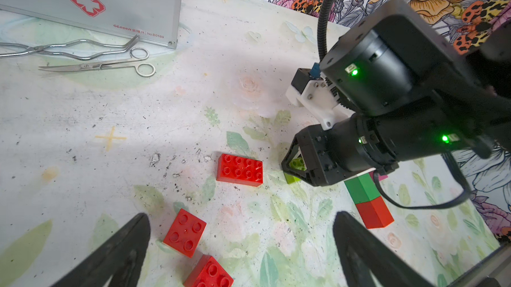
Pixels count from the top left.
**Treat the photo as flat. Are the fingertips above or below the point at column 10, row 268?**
above

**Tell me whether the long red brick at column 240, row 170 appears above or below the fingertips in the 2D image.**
above

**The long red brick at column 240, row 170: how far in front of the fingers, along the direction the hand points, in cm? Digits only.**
14.1

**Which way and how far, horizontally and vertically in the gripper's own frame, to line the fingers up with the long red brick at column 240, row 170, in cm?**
left: 0.6; down: 9.2

